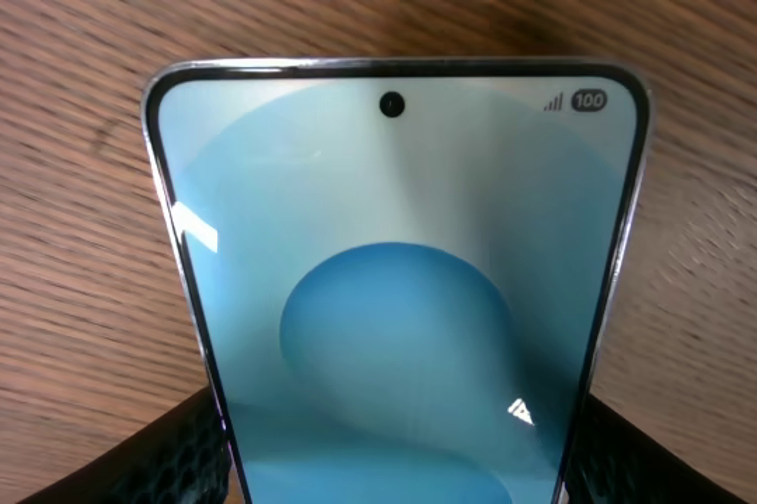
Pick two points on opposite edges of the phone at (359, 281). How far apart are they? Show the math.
Actual span ≈ 7.2 cm
Endpoints: (182, 281), (614, 281)
Span in the image = 614 - 182 = 432 px
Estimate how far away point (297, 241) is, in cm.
7.2
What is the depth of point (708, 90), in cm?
7.4
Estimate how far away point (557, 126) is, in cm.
6.4
